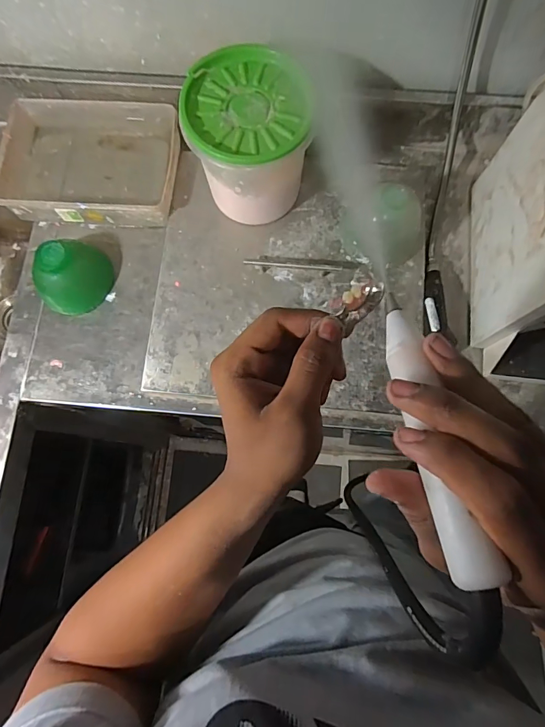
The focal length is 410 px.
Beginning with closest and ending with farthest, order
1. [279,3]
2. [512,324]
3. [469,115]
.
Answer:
[512,324], [279,3], [469,115]

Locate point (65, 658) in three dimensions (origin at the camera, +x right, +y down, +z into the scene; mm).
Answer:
(-160, 228, 320)

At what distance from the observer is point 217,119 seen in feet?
1.747

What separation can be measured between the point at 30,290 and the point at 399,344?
26.04 inches

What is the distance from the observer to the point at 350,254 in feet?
2.162

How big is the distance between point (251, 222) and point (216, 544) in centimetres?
51.2

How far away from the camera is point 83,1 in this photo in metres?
0.574

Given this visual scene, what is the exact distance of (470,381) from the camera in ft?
0.663

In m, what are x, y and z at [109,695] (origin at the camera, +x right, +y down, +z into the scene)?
(-0.114, 0.232, 0.290)

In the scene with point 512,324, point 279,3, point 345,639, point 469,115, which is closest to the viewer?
point 345,639

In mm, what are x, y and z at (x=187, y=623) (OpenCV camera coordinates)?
(-65, 199, 318)

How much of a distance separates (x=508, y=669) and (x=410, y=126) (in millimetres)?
719

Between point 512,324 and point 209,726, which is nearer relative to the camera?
point 209,726

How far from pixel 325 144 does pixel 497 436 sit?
0.646 meters

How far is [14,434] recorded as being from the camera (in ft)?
2.077

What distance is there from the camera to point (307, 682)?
0.908 feet

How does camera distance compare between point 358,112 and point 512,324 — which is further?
point 358,112

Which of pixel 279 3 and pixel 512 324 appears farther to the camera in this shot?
pixel 279 3

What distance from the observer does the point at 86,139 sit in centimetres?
70.6

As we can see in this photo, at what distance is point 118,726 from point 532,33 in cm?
86.0

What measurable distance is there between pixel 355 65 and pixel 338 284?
32.5 cm

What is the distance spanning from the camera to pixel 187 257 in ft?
2.181

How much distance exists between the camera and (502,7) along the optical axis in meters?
0.523
